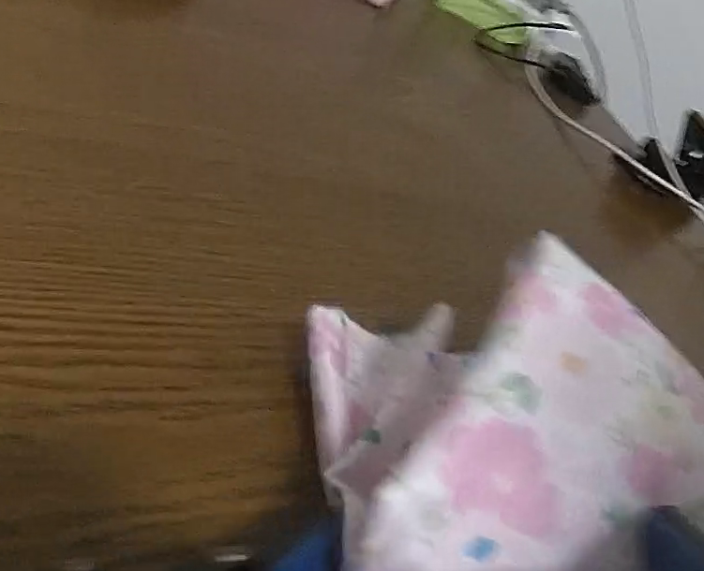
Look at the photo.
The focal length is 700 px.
<question>So how far away from us is the brown wooden table at (32, 169) in this picture, in centimetres?</question>
<answer>approx. 24.4 cm</answer>
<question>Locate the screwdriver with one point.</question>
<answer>not in frame</answer>
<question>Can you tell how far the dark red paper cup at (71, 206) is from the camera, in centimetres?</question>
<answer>not in this picture</answer>
